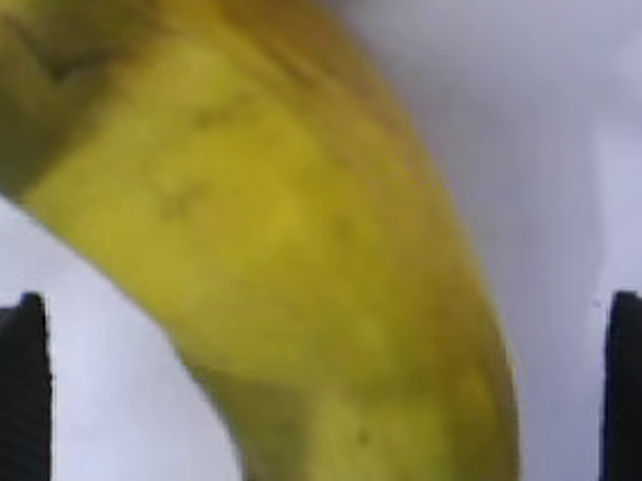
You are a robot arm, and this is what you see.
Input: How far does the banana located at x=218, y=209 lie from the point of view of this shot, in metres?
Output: 0.100 m.
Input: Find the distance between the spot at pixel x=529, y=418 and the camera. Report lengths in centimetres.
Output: 15.1 cm.
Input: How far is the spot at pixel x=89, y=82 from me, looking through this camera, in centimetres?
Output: 9.6 cm.
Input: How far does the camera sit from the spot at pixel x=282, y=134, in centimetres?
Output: 9.8 cm.
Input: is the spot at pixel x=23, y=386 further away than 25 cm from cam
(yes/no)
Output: No.
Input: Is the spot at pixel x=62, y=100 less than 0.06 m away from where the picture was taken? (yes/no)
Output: No.
